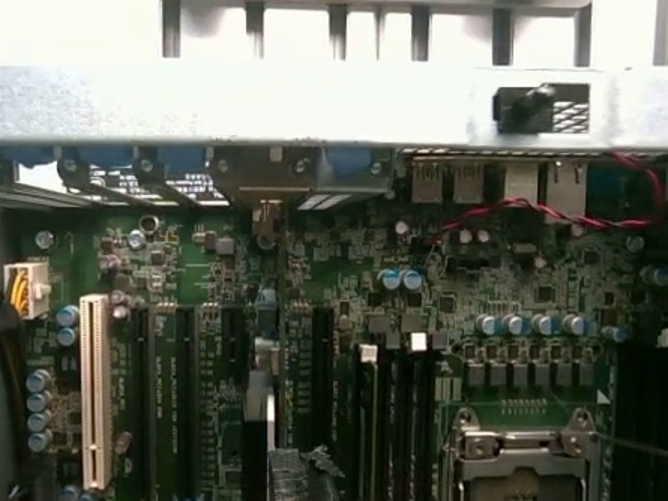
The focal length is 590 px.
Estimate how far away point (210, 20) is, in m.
0.279
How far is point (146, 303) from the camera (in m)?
0.268
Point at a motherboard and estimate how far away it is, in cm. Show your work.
Location: (445, 360)
Opposite edges: (27, 350), (614, 365)
Span in the image = sqrt((614 - 27)**2 + (365 - 350)**2) = 587 px
True span ~ 27.3 cm
Distance = focal length * true span / span in the image = 590 * 27.3 / 587 = 27.4 cm
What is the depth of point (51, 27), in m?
0.277
